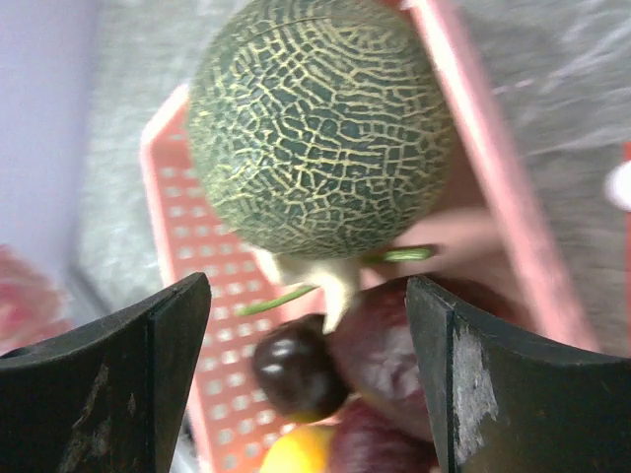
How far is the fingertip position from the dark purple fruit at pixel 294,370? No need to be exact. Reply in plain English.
About 9 cm from the dark purple fruit at pixel 294,370.
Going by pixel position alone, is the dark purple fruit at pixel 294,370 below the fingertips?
Yes.
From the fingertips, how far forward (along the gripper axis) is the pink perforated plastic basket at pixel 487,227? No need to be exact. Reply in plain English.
The pink perforated plastic basket at pixel 487,227 is 5 cm ahead.
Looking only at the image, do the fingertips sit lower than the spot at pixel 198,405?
No.
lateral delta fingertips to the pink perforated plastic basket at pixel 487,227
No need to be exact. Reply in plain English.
Maybe 9 cm to the right.
